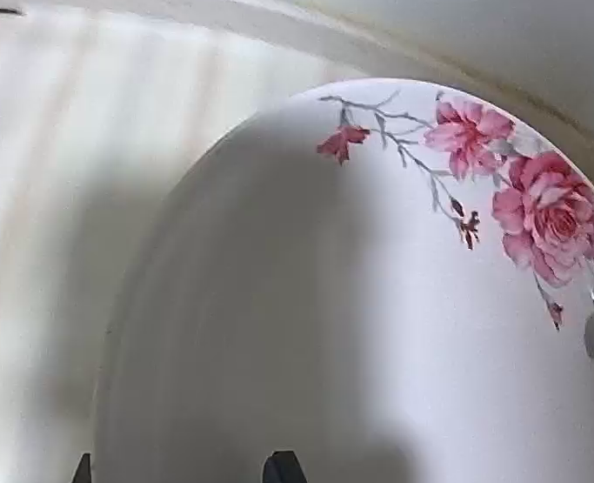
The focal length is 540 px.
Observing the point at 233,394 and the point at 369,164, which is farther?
the point at 369,164

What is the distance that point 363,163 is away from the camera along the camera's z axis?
0.475ft

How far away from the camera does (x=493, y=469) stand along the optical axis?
14.3cm

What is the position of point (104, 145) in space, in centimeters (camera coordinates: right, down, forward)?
(-11.1, -5.9, 29.8)

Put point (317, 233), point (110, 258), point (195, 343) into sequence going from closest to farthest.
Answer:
point (195, 343) → point (317, 233) → point (110, 258)

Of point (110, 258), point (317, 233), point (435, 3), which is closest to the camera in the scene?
point (317, 233)

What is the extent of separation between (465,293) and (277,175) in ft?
0.215

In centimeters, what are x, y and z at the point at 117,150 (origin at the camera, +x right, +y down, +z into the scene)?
(-10.3, -5.5, 30.0)

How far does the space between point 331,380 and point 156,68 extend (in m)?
0.271

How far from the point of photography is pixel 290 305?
0.444 ft

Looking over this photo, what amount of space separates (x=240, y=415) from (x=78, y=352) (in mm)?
151

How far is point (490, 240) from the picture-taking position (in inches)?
6.09

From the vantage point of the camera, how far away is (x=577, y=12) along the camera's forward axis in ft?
1.086

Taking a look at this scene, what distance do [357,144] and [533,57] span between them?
320 millimetres

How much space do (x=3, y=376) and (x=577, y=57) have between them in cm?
45.3

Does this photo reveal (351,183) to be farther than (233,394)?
Yes

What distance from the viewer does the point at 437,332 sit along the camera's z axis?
5.89 inches

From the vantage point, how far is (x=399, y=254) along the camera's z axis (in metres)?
0.149

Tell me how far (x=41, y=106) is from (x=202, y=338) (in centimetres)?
24.7

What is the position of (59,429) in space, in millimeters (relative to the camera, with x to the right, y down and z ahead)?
(-110, 88, 221)

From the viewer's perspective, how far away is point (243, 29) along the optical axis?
0.370 metres

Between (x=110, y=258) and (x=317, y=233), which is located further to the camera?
(x=110, y=258)

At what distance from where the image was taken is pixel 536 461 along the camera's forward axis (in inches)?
5.68
